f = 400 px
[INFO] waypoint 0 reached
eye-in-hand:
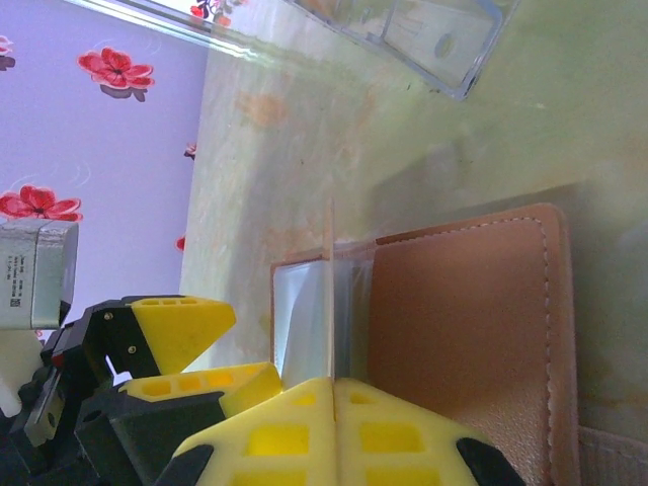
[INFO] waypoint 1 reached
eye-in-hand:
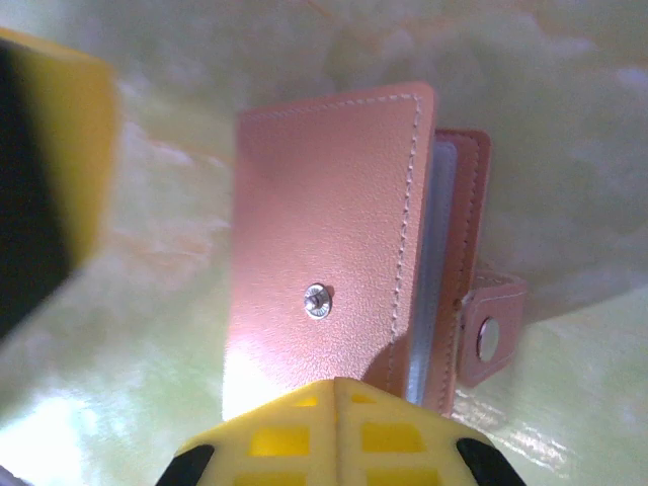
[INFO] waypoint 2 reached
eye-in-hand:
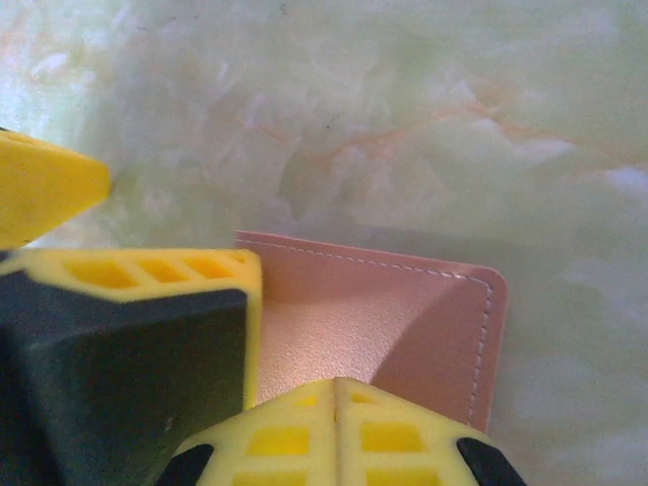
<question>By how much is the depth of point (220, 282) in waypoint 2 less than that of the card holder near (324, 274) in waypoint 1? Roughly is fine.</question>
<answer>2 centimeters</answer>
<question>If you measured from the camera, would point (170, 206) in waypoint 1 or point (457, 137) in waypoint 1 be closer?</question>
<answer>Point (457, 137) in waypoint 1</answer>
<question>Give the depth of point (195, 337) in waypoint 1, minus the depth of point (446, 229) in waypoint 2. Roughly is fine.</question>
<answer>6 centimeters</answer>
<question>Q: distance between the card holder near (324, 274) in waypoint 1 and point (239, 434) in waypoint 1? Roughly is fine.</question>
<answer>5 centimeters</answer>
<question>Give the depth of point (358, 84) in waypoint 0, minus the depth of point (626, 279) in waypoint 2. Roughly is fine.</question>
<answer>9 centimeters</answer>
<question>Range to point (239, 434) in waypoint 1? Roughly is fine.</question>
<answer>7 centimeters</answer>
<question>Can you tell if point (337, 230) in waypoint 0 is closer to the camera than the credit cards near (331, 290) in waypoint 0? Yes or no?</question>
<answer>No</answer>
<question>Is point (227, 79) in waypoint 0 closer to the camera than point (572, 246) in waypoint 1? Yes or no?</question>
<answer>No</answer>
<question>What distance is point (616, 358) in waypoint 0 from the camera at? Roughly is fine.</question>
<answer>7 centimeters</answer>
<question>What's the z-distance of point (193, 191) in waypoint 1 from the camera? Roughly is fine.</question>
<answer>15 centimeters</answer>
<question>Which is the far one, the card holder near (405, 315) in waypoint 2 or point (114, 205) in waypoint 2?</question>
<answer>Point (114, 205) in waypoint 2</answer>
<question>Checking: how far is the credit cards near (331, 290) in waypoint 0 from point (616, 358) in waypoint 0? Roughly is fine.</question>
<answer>9 centimeters</answer>
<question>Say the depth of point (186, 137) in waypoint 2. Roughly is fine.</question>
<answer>14 centimeters</answer>
